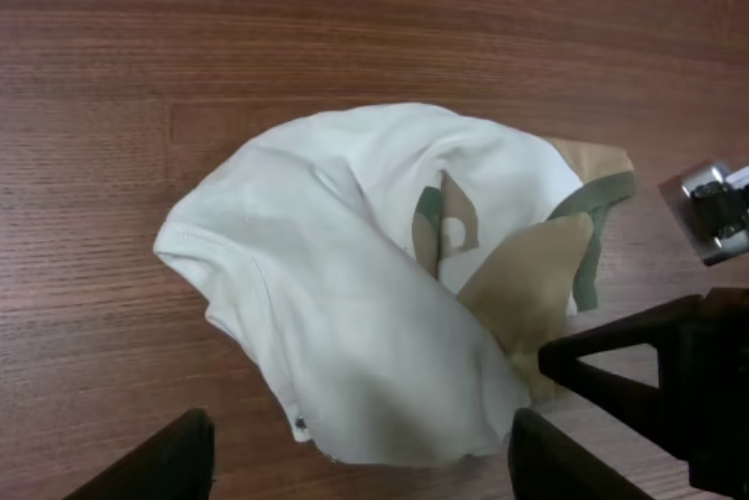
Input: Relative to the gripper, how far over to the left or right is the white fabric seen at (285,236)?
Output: Left by 35 millimeters.
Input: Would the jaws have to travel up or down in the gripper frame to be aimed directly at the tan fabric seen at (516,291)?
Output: Down.
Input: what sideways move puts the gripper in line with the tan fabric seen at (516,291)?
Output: Right by 83 millimeters.
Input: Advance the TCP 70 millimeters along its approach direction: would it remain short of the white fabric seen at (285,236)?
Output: Yes.
